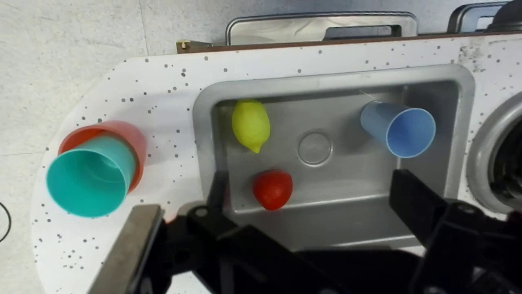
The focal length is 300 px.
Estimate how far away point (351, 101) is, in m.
0.330
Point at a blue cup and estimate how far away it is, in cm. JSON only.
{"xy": [397, 129], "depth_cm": 29.5}
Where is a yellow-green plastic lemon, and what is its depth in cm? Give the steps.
Location: (251, 124)
Edge pixels: (232, 126), (270, 126)
Span in pixels = 270 - 232 = 38 px
True span ~ 3.7 cm
Distance = focal length * true span / span in pixels = 300 * 3.7 / 38 = 29.2 cm
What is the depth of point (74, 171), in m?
0.214
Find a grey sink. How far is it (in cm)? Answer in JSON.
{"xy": [342, 171], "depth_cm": 35.3}
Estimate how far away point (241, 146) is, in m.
0.325
